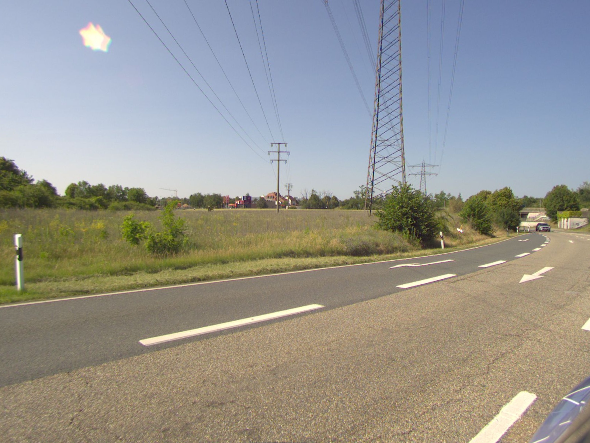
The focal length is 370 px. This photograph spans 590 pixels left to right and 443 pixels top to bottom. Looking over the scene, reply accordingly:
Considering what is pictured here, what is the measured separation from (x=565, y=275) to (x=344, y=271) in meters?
6.19

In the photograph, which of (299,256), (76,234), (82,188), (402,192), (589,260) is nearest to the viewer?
(299,256)

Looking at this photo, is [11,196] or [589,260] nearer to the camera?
[589,260]

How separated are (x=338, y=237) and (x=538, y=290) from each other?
10.6 meters

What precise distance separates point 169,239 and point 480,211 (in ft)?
135

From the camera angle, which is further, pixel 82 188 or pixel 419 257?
pixel 82 188

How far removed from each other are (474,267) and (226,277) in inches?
326

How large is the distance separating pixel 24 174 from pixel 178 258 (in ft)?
186

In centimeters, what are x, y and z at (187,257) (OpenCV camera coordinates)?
(-346, 112, 1164)

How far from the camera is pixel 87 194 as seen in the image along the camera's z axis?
76.3 metres

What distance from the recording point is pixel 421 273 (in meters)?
10.7

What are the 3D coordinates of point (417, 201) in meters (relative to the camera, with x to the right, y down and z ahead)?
(8.12, -1.29, 24.71)

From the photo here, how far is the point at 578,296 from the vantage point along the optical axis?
770cm

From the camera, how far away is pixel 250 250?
42.7 ft

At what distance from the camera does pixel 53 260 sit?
10.3 m

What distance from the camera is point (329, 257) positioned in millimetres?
14818

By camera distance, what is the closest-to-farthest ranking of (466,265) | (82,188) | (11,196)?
(466,265), (11,196), (82,188)

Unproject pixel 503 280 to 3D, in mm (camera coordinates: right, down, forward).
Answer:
(5381, 1460, 9707)

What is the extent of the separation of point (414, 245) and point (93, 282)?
63.4ft

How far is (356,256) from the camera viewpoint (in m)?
16.1

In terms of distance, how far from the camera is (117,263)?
33.4 feet

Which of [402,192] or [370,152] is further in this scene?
[370,152]

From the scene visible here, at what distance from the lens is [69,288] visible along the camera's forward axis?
7.40 metres
